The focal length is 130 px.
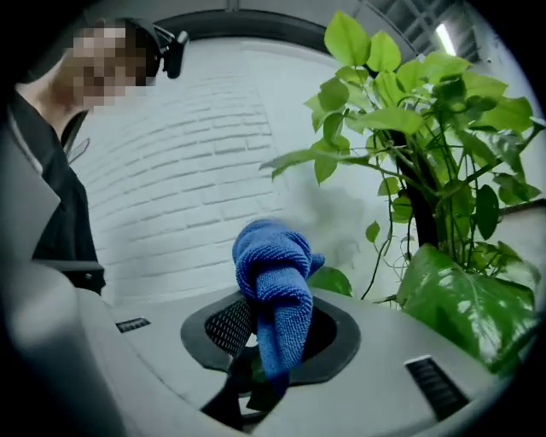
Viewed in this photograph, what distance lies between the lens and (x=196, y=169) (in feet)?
1.376

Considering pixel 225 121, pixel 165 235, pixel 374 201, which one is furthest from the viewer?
pixel 374 201

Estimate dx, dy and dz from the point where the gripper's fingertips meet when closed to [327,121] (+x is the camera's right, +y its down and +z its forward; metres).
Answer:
(0.136, -0.285, 0.150)

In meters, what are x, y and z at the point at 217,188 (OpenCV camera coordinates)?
(-0.199, -0.104, 0.428)

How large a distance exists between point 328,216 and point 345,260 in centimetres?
21.0

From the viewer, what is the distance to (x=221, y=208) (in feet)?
1.390

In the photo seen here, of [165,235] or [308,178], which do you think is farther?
[308,178]

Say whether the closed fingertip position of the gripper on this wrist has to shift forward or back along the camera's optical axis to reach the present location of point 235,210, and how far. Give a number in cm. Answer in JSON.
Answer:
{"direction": "forward", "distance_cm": 32.6}

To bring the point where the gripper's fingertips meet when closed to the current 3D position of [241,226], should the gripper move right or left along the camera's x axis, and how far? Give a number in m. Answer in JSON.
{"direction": "left", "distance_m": 0.101}

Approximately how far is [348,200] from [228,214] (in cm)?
51.3

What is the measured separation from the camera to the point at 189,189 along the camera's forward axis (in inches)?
15.98

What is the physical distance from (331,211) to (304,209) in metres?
0.123

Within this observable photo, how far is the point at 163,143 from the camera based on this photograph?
1.304 ft

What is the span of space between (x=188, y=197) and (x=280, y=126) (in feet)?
1.612

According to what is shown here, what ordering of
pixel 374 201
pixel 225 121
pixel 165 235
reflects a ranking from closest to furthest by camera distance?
1. pixel 165 235
2. pixel 225 121
3. pixel 374 201

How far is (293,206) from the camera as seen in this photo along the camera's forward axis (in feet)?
1.573

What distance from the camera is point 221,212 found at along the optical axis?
0.422 meters

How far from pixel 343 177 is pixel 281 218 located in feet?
1.203

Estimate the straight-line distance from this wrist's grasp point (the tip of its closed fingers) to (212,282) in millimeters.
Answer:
380

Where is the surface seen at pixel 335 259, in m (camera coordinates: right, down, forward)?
(0.257, 0.175, 0.492)

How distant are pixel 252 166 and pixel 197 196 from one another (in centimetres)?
22.9

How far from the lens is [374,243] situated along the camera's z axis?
0.549 meters

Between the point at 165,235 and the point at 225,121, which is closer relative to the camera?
the point at 165,235

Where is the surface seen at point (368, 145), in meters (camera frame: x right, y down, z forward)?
(0.387, -0.296, 0.419)

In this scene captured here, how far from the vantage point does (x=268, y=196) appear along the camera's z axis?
0.464 m

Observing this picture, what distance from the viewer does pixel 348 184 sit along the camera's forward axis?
0.550 meters
